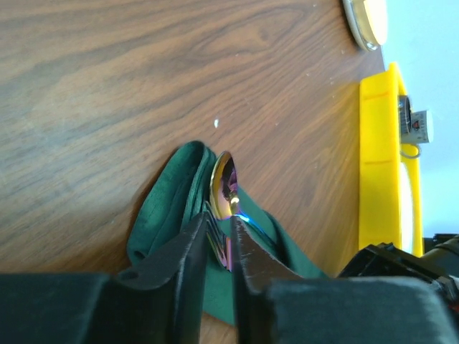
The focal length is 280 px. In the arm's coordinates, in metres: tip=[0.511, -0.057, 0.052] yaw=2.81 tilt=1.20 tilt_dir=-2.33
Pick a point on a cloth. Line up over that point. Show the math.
Cloth: pixel (179, 193)
Going straight down, the gripper lands at: (181, 220)
Offset right in the image ≈ -0.002 m
Offset up in the image ≈ 0.016 m
Image right, in the arm's axes = (cos(yaw), sin(yaw)) = (cos(2.81), sin(2.81)) = (-0.946, 0.326)
Image up, in the arm's axes = (-sin(yaw), cos(yaw)) = (-0.326, -0.946)
Move = offset right × image right + offset up × image up = -0.002 × (-0.946, 0.326) + 0.016 × (-0.326, -0.946) = (-0.003, -0.016) m
New position = tip + move = (0.511, -0.057) + (-0.003, -0.016) = (0.508, -0.073) m
Distance to move = √((-0.003)² + (-0.016)²) = 0.016 m
Lined up already (within 0.02 m)? 0.016 < 0.02, so yes
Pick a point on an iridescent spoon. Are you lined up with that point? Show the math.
Iridescent spoon: pixel (224, 198)
Going straight down, the gripper lands at: (181, 220)
Offset right in the image ≈ 0.019 m
Offset up in the image ≈ 0.014 m
Image right, in the arm's axes = (cos(yaw), sin(yaw)) = (cos(2.81), sin(2.81)) = (-0.946, 0.326)
Image up, in the arm's axes = (-sin(yaw), cos(yaw)) = (-0.326, -0.946)
Move = offset right × image right + offset up × image up = 0.019 × (-0.946, 0.326) + 0.014 × (-0.326, -0.946) = (-0.023, -0.007) m
New position = tip + move = (0.511, -0.057) + (-0.023, -0.007) = (0.488, -0.064) m
Distance to move = √((-0.023)² + (-0.007)²) = 0.024 m
Lined up (within 0.02 m)? 0.024 ≥ 0.02, so no
